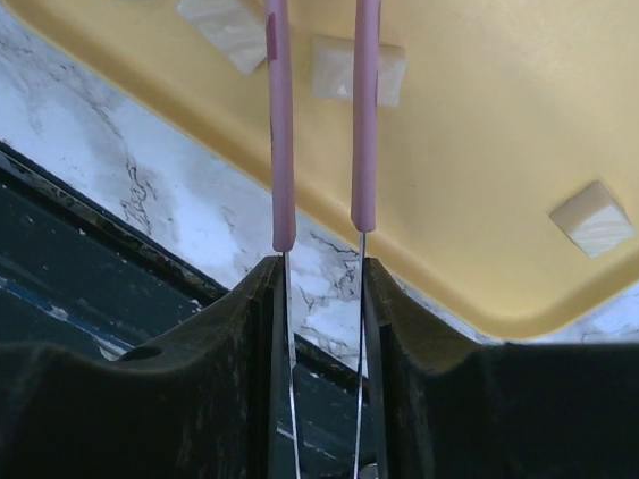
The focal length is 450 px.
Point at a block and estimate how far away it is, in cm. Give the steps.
Pixel: (593, 218)
Edge pixels: (574, 197), (612, 248)
Size in pixels = √((612 − 574)² + (248 − 197)²) = 64 px
Physical size ≈ 2.9 cm
Distance from the camera = focal length × physical size ÷ size in pixels = 450 × 2.9 ÷ 64 = 20.4 cm
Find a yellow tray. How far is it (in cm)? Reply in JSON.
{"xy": [553, 44], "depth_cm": 16.9}
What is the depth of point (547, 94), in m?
0.180
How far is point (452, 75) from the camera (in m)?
0.176
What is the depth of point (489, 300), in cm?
24.5
